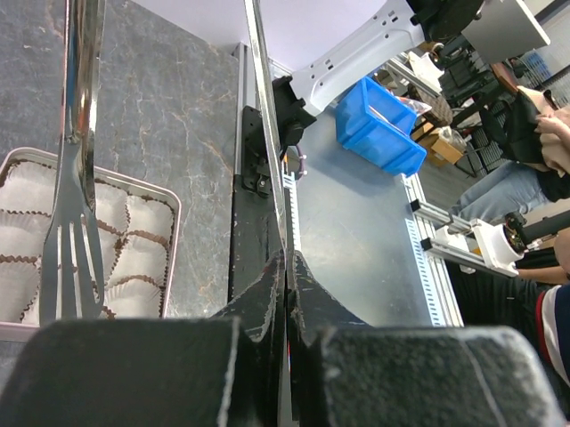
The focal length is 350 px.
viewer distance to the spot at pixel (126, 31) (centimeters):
60
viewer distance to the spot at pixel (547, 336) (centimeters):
93
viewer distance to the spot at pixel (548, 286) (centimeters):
104
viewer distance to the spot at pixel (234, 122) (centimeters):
66
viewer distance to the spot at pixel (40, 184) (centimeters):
38
